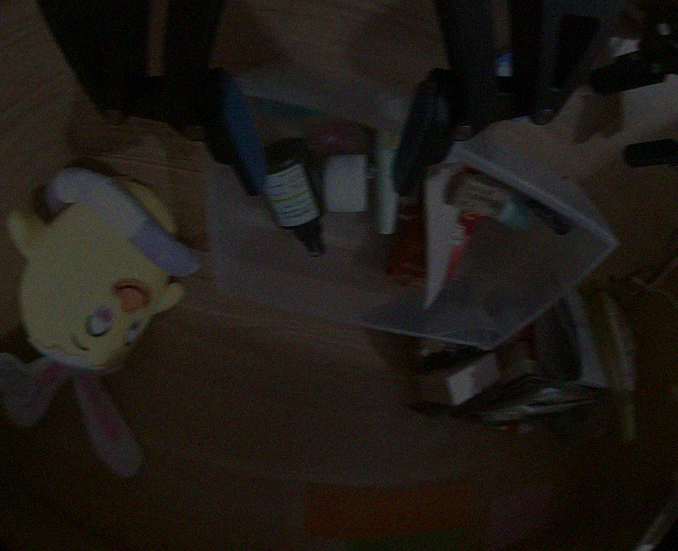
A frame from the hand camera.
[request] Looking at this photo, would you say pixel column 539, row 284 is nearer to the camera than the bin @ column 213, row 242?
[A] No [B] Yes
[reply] [A]
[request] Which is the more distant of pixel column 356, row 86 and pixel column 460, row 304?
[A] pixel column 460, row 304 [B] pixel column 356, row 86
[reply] [A]
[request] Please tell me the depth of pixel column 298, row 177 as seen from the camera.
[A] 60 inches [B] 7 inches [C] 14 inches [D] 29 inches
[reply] [B]
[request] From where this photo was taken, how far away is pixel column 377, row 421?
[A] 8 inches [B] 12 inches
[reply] [B]
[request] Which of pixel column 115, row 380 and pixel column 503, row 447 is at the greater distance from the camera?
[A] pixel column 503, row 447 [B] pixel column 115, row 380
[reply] [A]
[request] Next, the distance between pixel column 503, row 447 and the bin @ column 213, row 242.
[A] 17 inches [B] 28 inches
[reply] [A]
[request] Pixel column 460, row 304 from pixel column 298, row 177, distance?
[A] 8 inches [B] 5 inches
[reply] [A]
